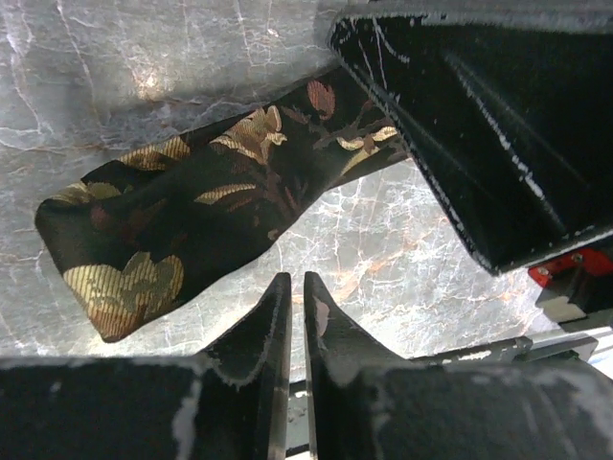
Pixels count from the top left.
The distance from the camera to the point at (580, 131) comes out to 0.086 m.
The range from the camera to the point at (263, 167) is 0.104 m.
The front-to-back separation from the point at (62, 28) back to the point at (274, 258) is 0.066 m.
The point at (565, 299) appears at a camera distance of 0.092 m.
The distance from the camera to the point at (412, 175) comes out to 0.183 m.
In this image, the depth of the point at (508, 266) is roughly 0.101 m.
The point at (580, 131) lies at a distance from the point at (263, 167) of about 0.070 m.
